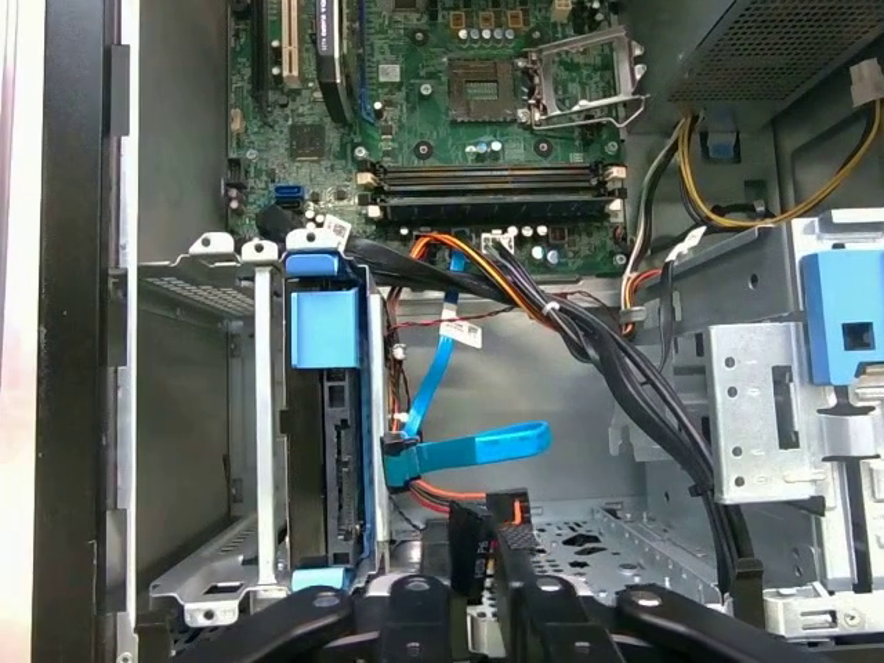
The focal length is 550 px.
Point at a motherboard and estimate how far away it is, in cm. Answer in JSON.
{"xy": [401, 118], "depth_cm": 34.4}
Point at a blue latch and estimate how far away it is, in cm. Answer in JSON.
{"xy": [520, 441], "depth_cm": 20.8}
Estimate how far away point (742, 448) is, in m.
0.18
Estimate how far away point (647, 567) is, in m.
0.24
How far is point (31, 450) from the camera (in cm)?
16.5
